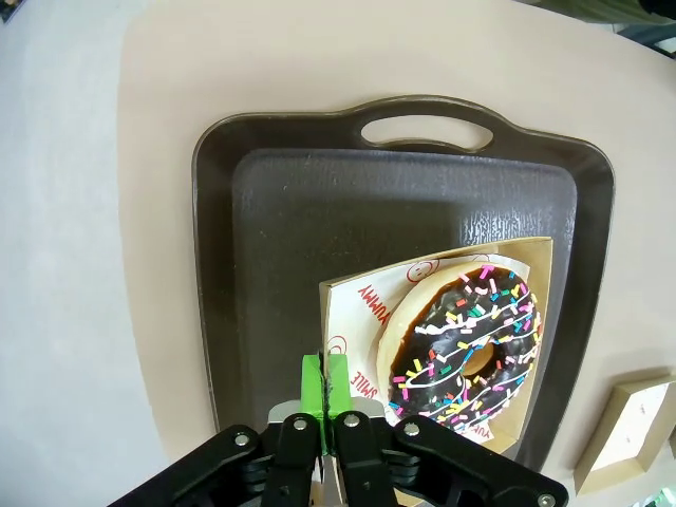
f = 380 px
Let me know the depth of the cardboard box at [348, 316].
152 millimetres
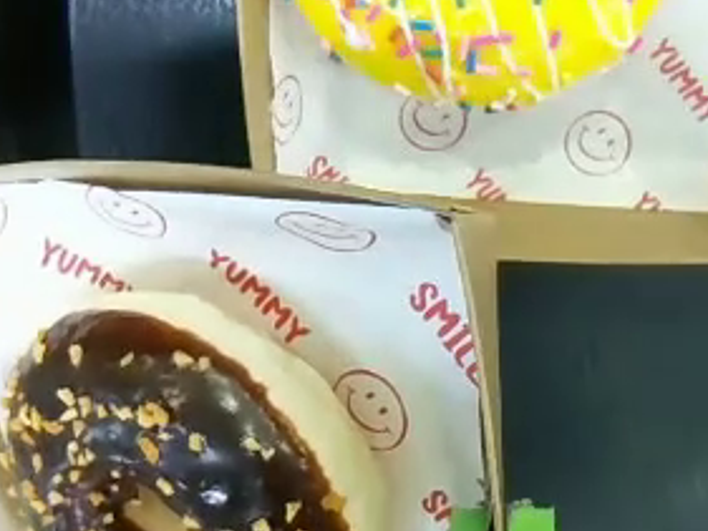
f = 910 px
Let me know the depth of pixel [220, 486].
147 millimetres
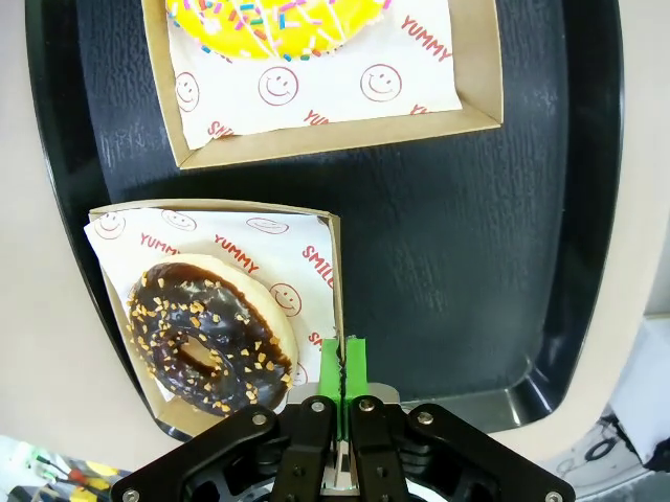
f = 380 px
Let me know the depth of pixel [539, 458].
301 millimetres
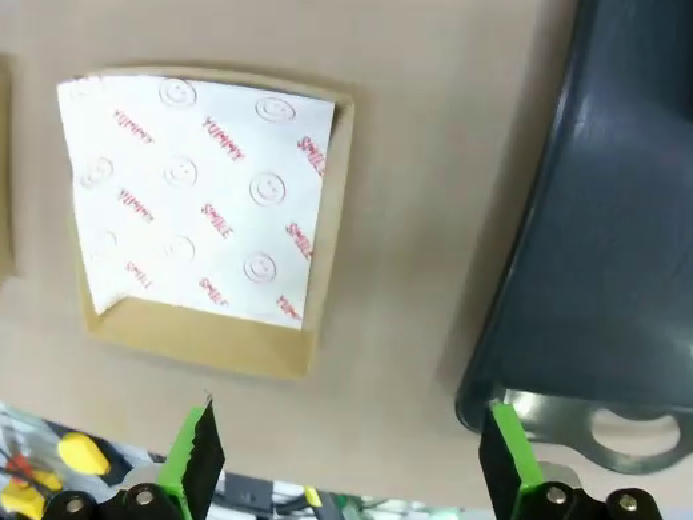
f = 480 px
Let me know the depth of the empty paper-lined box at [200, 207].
240 millimetres
